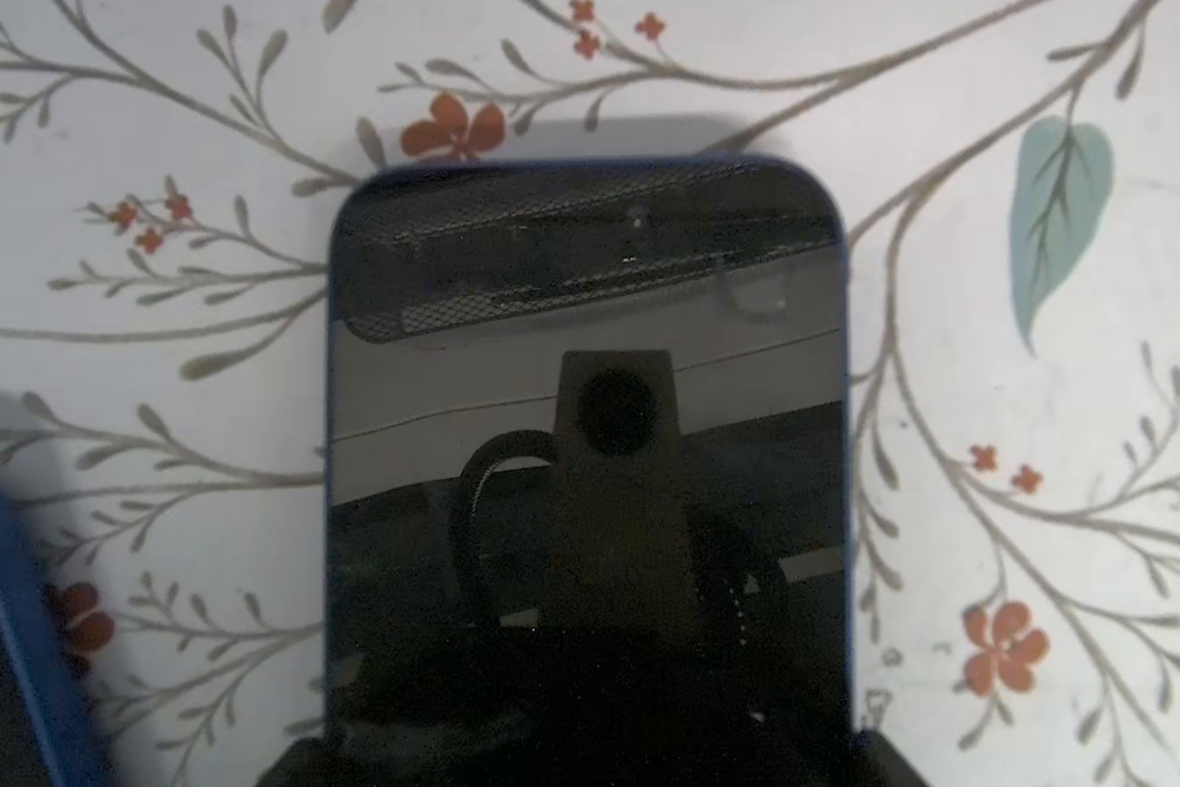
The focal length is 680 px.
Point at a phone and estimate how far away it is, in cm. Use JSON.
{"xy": [592, 622], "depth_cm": 8.7}
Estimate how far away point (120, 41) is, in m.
0.106
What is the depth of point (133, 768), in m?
0.099
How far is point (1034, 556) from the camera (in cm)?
9.8
